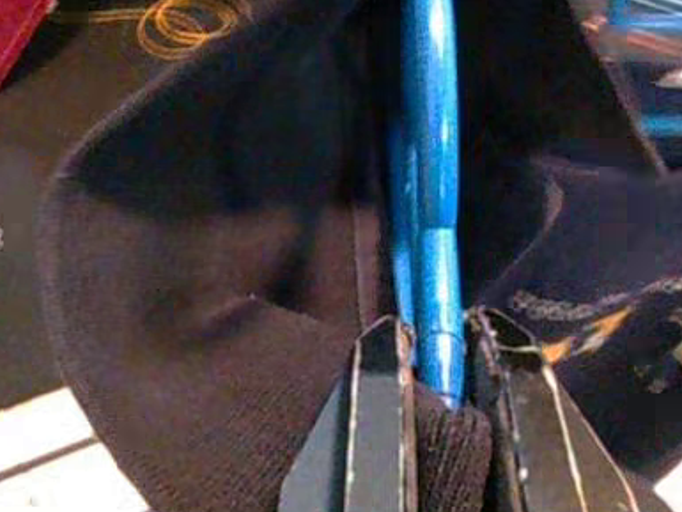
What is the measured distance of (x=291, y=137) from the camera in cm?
13.7

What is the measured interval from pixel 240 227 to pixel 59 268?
0.03 metres

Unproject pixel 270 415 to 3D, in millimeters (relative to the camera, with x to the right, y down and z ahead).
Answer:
(-11, 24, 110)

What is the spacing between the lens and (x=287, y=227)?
0.484 feet

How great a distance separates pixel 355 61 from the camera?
135 mm

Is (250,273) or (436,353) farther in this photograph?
(250,273)

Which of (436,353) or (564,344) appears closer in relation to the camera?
(436,353)

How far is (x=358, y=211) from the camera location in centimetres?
15.5

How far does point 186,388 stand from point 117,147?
45mm

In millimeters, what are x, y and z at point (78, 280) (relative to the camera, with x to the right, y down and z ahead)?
(-45, 4, 126)

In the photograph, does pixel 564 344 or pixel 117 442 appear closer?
pixel 117 442

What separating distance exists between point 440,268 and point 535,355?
0.073ft

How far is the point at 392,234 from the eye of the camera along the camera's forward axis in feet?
0.54

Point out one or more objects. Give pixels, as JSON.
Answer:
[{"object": "blue hanger", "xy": [426, 163]}]

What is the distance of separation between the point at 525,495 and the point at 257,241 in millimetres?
84

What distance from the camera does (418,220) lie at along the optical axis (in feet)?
0.38

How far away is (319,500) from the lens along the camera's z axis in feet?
0.24

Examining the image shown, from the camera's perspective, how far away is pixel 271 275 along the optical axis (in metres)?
0.15
